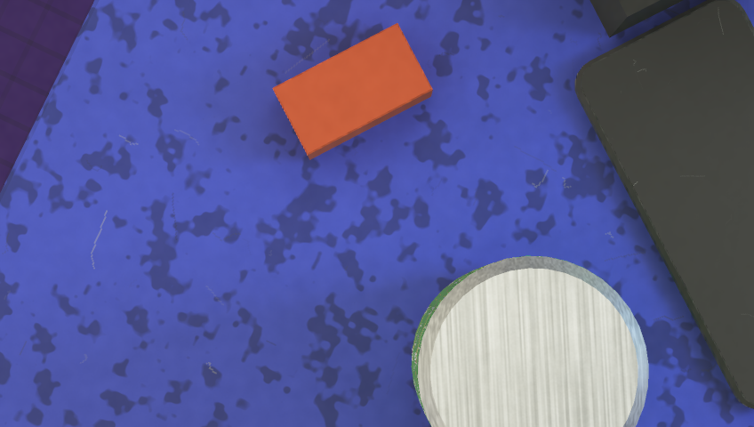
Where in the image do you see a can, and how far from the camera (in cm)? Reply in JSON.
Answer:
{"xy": [530, 350], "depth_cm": 56.9}

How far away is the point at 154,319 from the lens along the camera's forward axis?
0.68 m

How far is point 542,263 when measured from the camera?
0.57 m

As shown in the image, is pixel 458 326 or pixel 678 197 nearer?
pixel 458 326

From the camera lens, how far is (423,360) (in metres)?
0.57

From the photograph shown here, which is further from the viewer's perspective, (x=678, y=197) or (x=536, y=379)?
(x=678, y=197)

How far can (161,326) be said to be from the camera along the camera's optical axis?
68.0cm

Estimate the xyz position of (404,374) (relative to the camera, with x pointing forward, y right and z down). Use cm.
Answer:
(67.9, 1.0, 6.1)

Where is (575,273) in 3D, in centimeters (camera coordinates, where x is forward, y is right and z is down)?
(57.2, 6.3, 1.9)

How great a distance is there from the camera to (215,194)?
2.238ft

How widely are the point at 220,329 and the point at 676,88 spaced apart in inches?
7.68

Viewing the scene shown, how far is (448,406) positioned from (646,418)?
13.6cm

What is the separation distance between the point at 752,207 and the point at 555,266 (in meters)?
0.13

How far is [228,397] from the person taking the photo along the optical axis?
2.225ft

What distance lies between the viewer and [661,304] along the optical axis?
2.231 ft

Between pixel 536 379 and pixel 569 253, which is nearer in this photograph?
pixel 536 379

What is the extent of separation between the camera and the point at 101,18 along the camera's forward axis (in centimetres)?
68.6

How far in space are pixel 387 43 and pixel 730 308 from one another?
162mm
